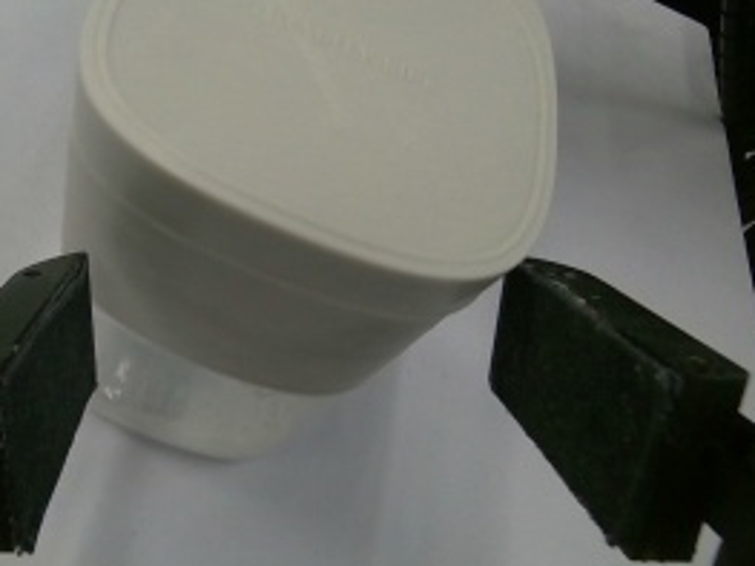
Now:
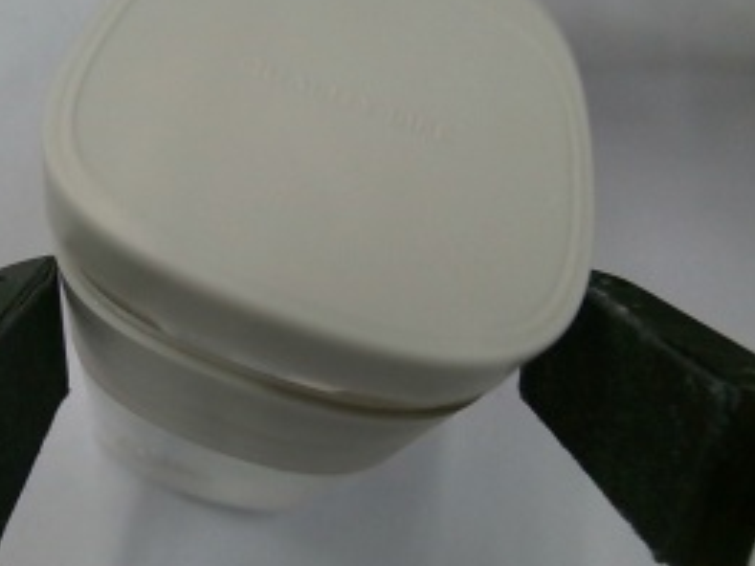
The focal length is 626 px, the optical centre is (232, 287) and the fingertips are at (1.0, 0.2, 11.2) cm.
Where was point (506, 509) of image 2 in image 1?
[445, 483]
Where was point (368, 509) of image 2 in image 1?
[320, 470]
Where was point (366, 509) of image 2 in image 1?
[318, 470]
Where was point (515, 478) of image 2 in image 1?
[454, 455]
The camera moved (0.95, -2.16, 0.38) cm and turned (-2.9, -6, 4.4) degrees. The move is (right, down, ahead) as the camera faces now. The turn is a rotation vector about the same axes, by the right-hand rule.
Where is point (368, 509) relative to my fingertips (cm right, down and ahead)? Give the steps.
In image 1: (320, 470)
Lens distortion: small
Corrected for the turn = (320, 470) rotated by (2.9, 6, -4.4) degrees = (399, 430)
Parallax in y = 430 - 509 = -79 px
Pixels from centre = 430 - 287 = 143 px
Depth = (focal length * move down - pixels from centre * move ahead) / parallax = (626 * (-2.16) - 143 * 0.38) / (-79) = (-1352.16 - 54.34) / (-79) = -1406.5 / (-79) = 17.8 cm
Right of the camera = (x - centre x) * depth / focal length = (368 - 232) * 17.8 / 626 = 3.9 cm
Down from the camera = (y - centre y) * depth / focal length = (509 - 287) * 17.8 / 626 = 6.3 cm
From the fingertips = (right, down, depth) - fingertips = (3.9, 6.3, 17.8) - (1.0, 0.2, 11.2) = (2.9, 6.1, 6.6) cm
Would the fingertips close on that exact spot? no
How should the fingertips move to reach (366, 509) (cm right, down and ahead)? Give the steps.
In image 1: (318, 470)
Lens distortion: small
Corrected for the turn = (318, 470) rotated by (2.9, 6, -4.4) degrees = (397, 430)
Parallax in y = 430 - 509 = -79 px
Pixels from centre = 430 - 287 = 143 px
Depth = (focal length * move down - pixels from centre * move ahead) / parallax = (626 * (-2.16) - 143 * 0.38) / (-79) = (-1352.16 - 54.34) / (-79) = -1406.5 / (-79) = 17.8 cm
Right of the camera = (x - centre x) * depth / focal length = (366 - 232) * 17.8 / 626 = 3.8 cm
Down from the camera = (y - centre y) * depth / focal length = (509 - 287) * 17.8 / 626 = 6.3 cm
From the fingertips = (right, down, depth) - fingertips = (3.8, 6.3, 17.8) - (1.0, 0.2, 11.2) = (2.8, 6.1, 6.6) cm
Would the fingertips close on that exact spot? no
